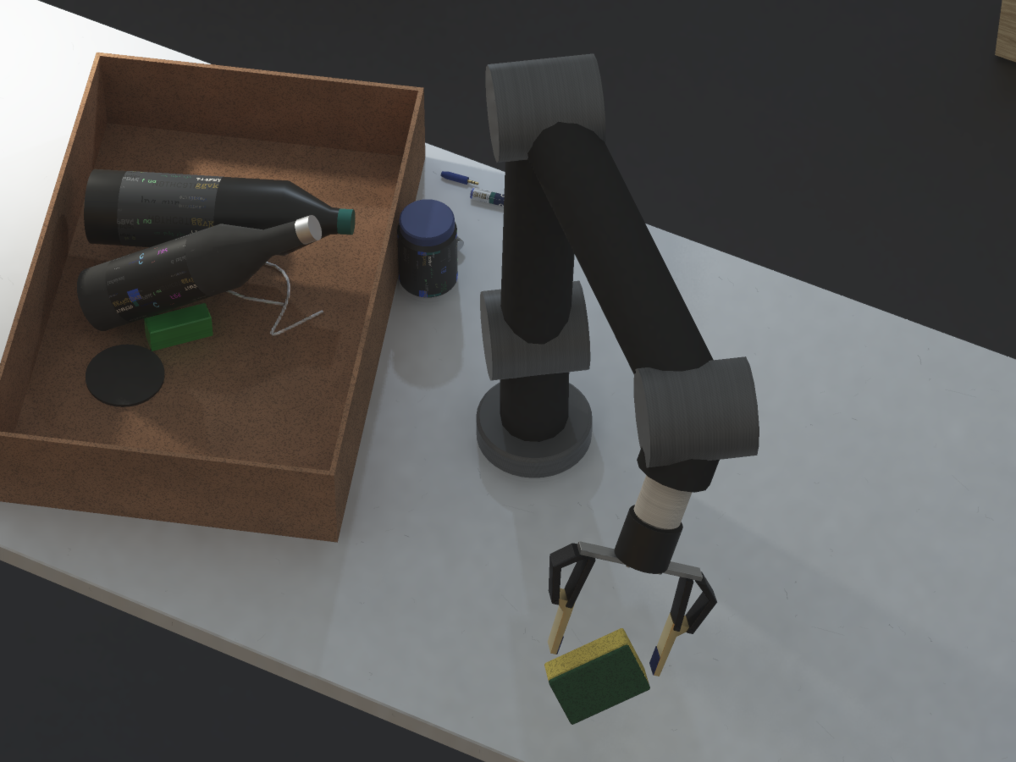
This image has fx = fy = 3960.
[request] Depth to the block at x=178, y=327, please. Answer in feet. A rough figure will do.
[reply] 15 feet
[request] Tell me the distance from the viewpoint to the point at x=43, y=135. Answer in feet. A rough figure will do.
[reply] 16 feet
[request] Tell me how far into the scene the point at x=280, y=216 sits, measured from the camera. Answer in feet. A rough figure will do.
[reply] 15 feet
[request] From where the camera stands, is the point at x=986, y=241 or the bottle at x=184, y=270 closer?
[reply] the bottle at x=184, y=270
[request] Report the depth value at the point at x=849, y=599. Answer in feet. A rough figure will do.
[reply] 14 feet
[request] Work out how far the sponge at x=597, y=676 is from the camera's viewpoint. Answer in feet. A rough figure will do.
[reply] 13 feet
